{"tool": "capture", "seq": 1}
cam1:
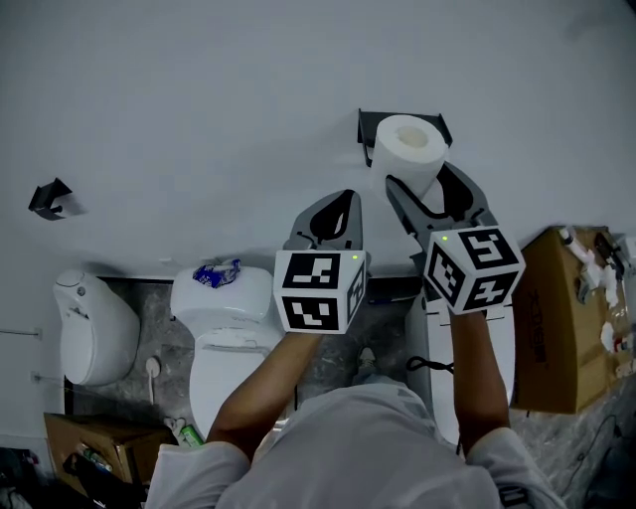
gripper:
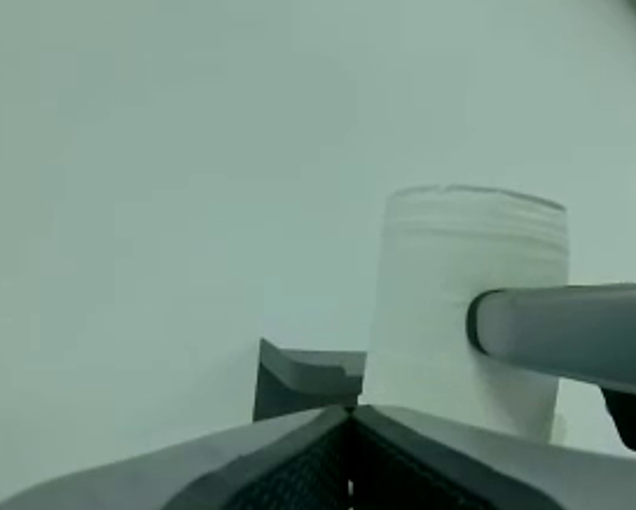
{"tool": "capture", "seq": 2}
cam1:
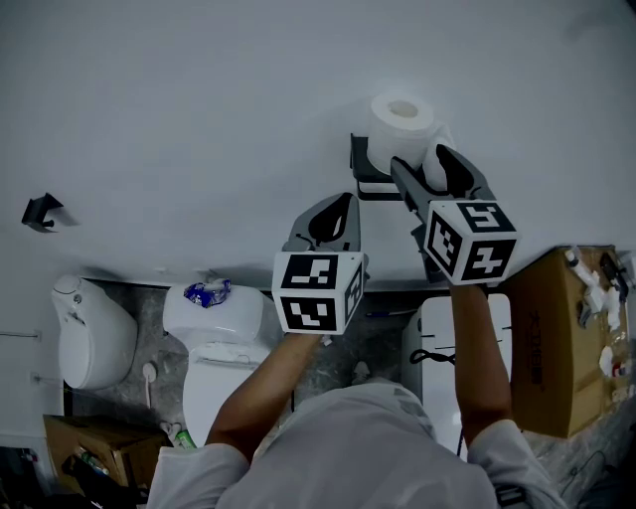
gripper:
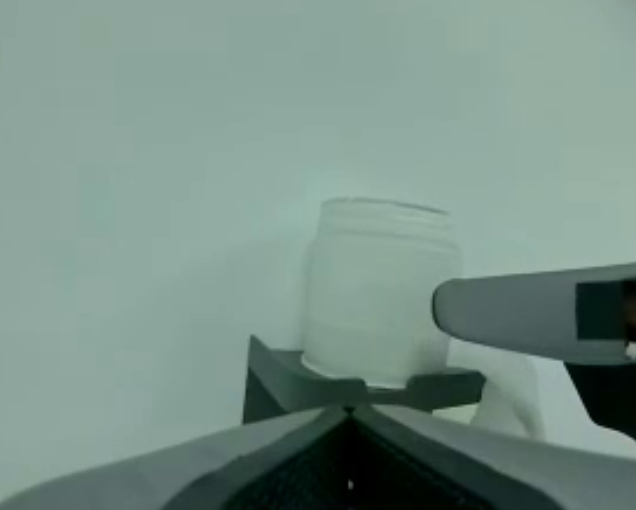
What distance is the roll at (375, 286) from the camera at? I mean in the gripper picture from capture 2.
0.189 m
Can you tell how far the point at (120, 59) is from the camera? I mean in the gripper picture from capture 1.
0.262 m
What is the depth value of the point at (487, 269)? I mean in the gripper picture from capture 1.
0.122 m
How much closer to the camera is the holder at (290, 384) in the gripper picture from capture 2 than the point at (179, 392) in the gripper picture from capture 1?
0.115 m
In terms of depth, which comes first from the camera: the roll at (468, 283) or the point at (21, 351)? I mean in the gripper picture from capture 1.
The roll at (468, 283)
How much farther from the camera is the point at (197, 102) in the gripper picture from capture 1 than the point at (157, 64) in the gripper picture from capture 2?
0.082 m
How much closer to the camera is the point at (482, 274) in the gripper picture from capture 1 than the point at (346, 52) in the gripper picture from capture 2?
0.142 m
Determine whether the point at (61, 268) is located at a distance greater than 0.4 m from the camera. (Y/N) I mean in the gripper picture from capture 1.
N
